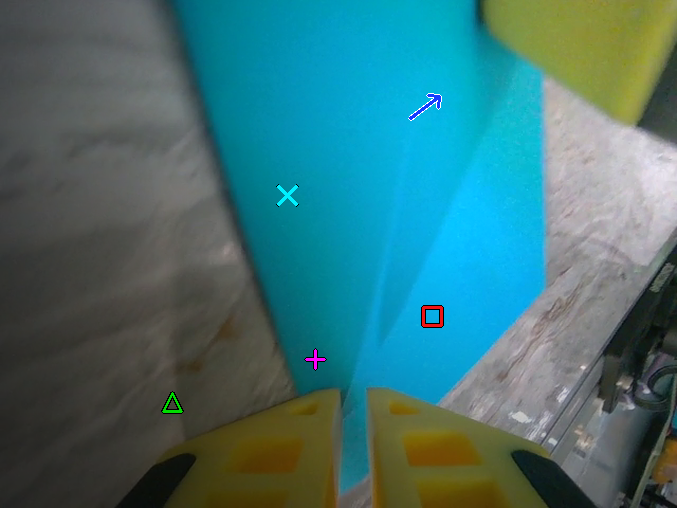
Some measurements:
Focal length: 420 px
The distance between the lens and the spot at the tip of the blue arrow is 8.9 cm.
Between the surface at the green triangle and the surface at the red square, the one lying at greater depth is the surface at the red square.
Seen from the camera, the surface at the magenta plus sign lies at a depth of 8.4 cm.
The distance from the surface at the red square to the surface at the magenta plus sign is 4.1 cm.
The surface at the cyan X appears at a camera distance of 6.9 cm.
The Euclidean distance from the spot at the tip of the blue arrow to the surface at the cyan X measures 4.3 cm.
